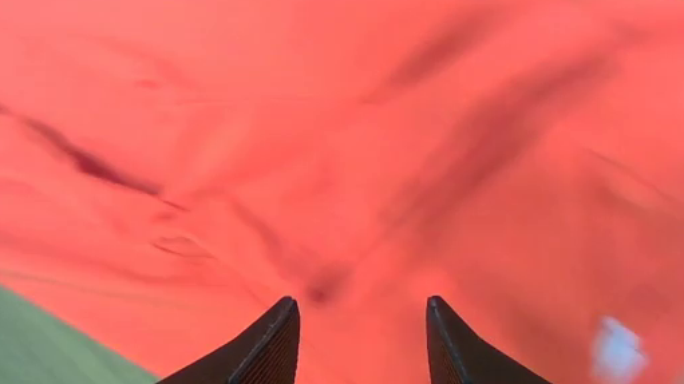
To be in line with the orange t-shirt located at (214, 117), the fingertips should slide 6 centimetres to the left.
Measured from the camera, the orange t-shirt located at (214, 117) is 22 centimetres away.
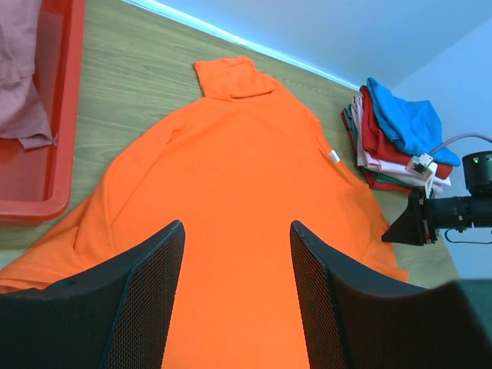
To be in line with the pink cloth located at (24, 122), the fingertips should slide 24 centimetres to the left.
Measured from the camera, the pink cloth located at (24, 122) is 32 centimetres away.
